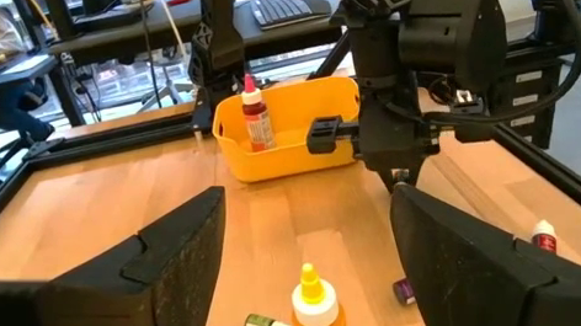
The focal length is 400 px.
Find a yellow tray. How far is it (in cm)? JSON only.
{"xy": [318, 99], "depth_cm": 61.1}
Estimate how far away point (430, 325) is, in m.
0.085
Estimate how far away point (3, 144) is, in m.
3.096
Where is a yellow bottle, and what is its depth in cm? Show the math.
Pixel: (318, 311)
Endpoints: (294, 313), (340, 306)
Size in pixels = sqrt((340 - 294)**2 + (313 - 306)**2) = 47 px
Real size ~ 2.8 cm
Distance = focal length * real size / size in pixels = 400 * 2.8 / 47 = 23.8 cm
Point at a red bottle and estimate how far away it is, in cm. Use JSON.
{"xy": [255, 108], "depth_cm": 53.1}
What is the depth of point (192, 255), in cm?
7.6
